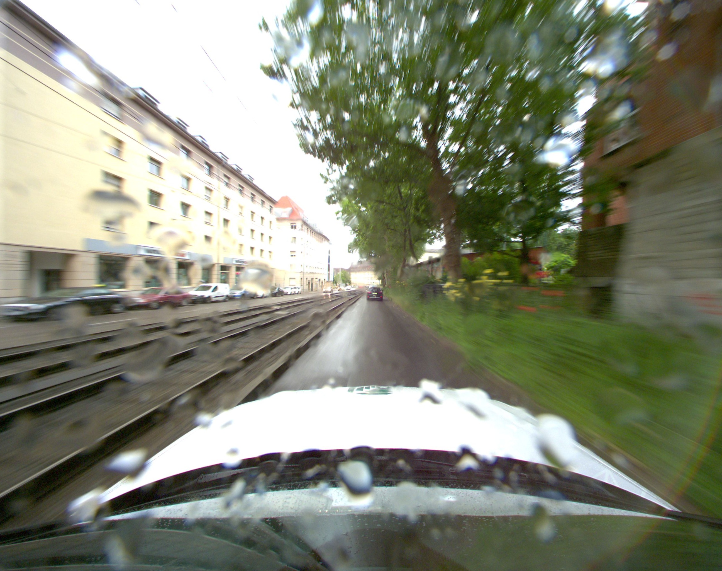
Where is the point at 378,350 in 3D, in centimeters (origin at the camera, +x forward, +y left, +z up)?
(721, -34, -175)

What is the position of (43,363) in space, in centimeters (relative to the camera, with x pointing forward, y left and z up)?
(599, 715, -174)

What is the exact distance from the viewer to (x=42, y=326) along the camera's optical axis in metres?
11.1

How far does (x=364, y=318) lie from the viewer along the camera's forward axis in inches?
548

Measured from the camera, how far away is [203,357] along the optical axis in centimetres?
660

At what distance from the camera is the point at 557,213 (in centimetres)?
1407

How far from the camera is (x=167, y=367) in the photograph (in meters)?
5.47

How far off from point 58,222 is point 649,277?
92.8 ft

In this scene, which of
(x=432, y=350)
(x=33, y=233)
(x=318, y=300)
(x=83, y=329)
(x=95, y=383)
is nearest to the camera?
(x=95, y=383)

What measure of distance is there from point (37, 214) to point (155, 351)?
54.6 ft

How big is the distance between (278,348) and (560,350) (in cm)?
650

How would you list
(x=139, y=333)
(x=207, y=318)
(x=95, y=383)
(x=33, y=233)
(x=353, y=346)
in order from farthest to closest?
(x=33, y=233) > (x=207, y=318) > (x=139, y=333) > (x=353, y=346) > (x=95, y=383)

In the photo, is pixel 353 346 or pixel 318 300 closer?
pixel 353 346

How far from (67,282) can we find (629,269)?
114 ft

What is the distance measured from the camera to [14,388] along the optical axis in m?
4.97

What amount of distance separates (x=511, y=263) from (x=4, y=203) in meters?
28.4

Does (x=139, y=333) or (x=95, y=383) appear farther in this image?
(x=139, y=333)

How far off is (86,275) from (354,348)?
21.5 metres

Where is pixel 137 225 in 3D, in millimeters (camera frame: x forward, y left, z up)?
(22018, 18620, 4644)

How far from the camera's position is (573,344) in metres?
3.34

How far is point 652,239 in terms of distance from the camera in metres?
7.27

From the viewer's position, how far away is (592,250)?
1783 centimetres
